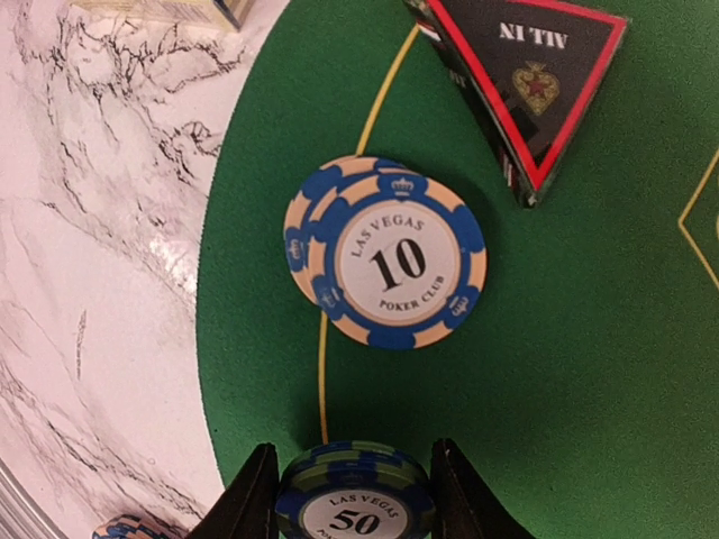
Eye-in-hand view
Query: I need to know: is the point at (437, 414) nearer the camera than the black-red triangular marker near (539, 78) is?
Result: Nope
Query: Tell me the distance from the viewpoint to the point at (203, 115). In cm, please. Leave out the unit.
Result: 10.1
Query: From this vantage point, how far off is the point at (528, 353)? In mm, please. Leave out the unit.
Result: 97
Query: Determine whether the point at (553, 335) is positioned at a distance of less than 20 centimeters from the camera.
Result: Yep
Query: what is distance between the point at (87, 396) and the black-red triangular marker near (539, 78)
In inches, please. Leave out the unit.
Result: 7.0
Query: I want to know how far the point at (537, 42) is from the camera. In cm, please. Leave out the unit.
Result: 7.8
